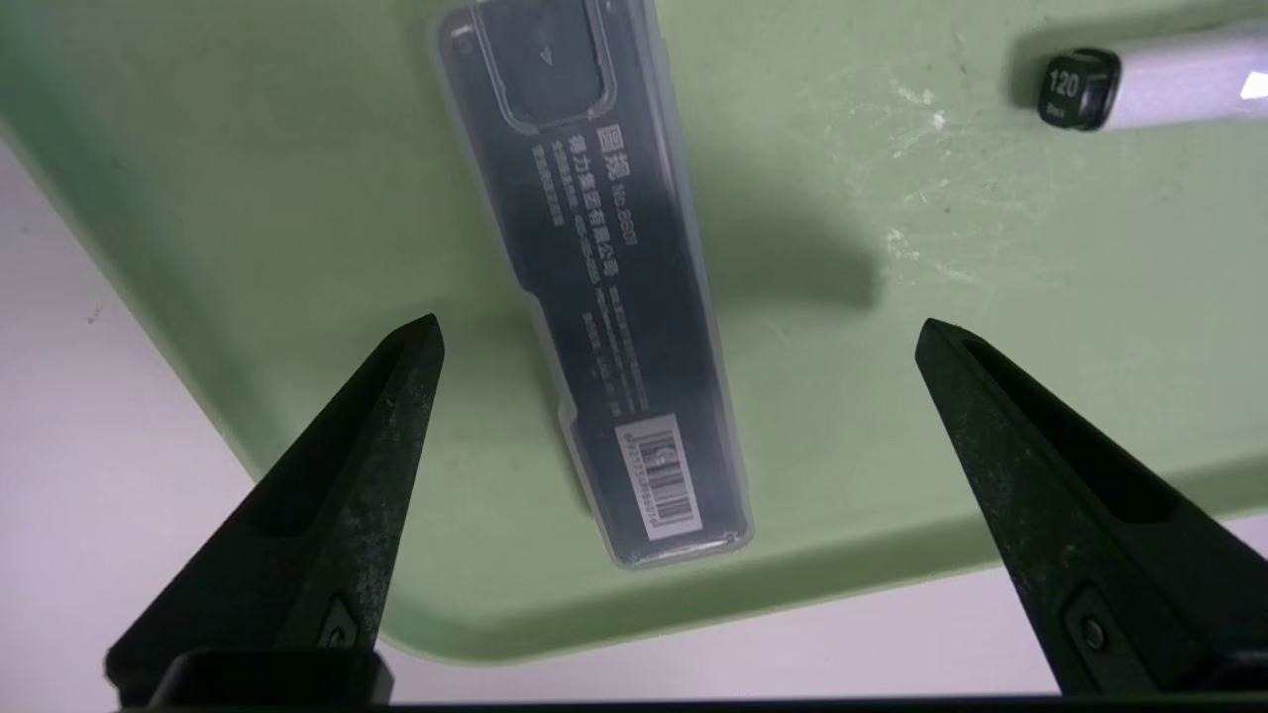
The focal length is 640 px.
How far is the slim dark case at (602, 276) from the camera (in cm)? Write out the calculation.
True span ≈ 3.4 cm
Edges: (522, 292), (703, 257)
Span in the image = √((703 − 522)² + (292 − 257)²) = 184 px
Distance from the camera = focal length × true span / span in the image = 640 × 3.4 / 184 = 11.8 cm
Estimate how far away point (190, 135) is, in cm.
11.4
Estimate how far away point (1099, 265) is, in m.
0.14
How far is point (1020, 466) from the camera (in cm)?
9.0
